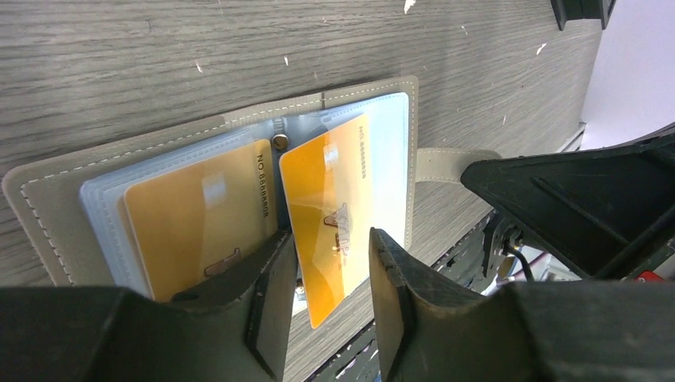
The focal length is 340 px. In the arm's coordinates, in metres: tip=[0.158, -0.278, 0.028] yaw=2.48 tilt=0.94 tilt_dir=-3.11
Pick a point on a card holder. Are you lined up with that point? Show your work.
Card holder: at (43, 183)
Where the gripper would land, going straight down: (321, 230)
Offset right in the image ≈ -0.088 m
Offset up in the image ≈ 0.039 m
Image right, in the arm's axes = (cos(yaw), sin(yaw)) = (cos(2.48), sin(2.48)) = (-0.789, 0.614)
Image up, in the arm's axes = (-sin(yaw), cos(yaw)) = (-0.614, -0.789)
Move = offset right × image right + offset up × image up = -0.088 × (-0.789, 0.614) + 0.039 × (-0.614, -0.789) = (0.045, -0.085) m
Goal = tip + move = (0.158, -0.278) + (0.045, -0.085) = (0.203, -0.363) m
Distance to move = √(0.045² + (-0.085)²) = 0.096 m
Lined up (within 0.02 m)? 0.096 ≥ 0.02, so no
